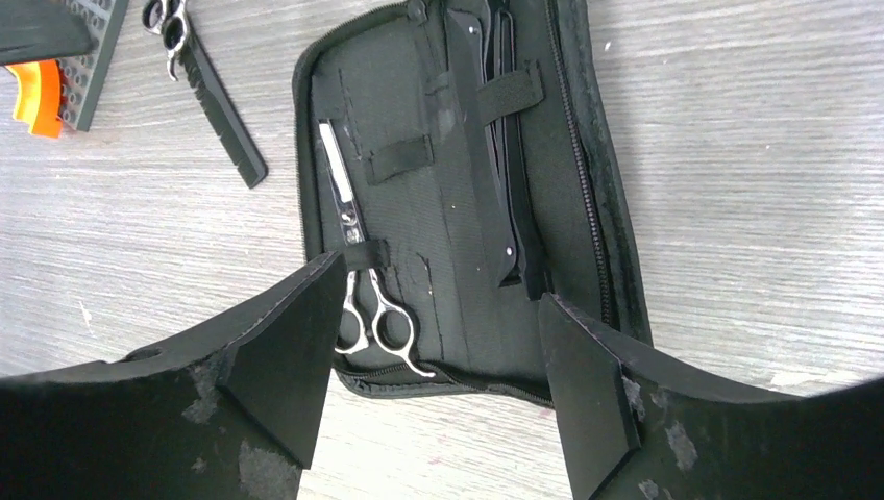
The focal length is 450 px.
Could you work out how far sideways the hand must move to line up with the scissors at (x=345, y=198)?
Left by 53 millimeters.
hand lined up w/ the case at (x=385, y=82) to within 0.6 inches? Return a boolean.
False
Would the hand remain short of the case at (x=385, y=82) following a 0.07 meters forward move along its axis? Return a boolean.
True
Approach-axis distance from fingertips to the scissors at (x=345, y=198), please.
103 millimeters.
